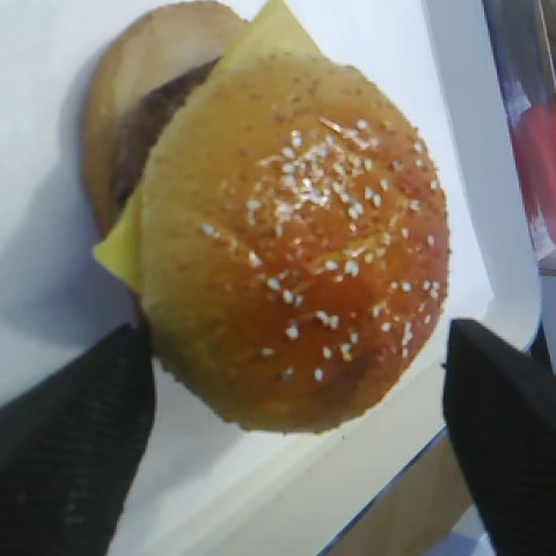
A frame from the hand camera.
Prompt: Find a yellow cheese slice and give the pixel.
Response: 269,28

Prompt: Can you see if the brown patty at 150,117 is left of the fingertips?
Response: yep

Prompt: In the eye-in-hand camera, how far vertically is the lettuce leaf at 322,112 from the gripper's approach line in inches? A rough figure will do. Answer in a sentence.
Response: I'd need a view that shows the lettuce leaf, and this one doesn't.

